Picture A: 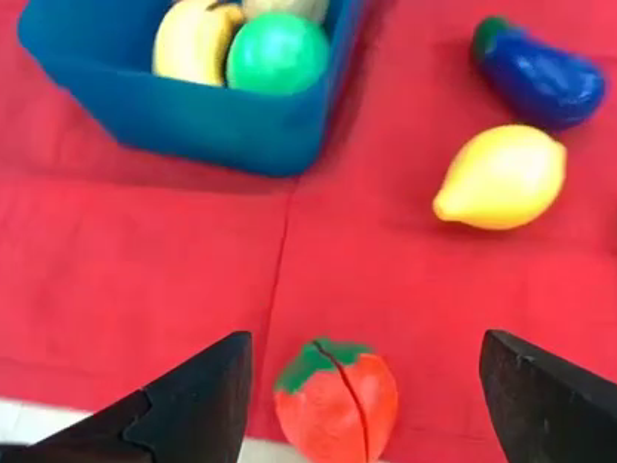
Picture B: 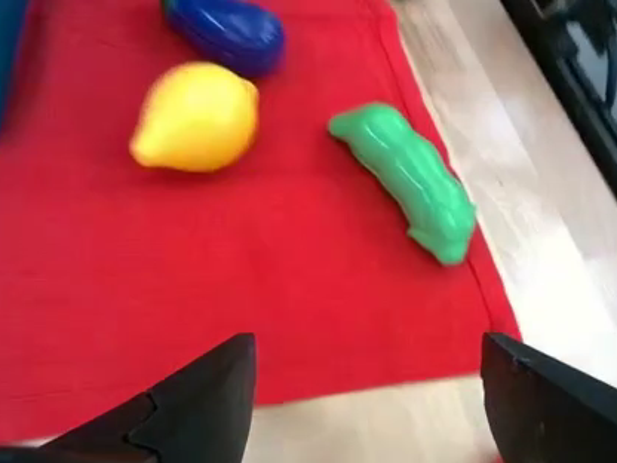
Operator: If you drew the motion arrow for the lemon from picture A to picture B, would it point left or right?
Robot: Left.
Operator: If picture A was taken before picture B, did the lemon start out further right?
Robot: Yes.
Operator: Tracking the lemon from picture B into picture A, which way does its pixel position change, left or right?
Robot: Right.
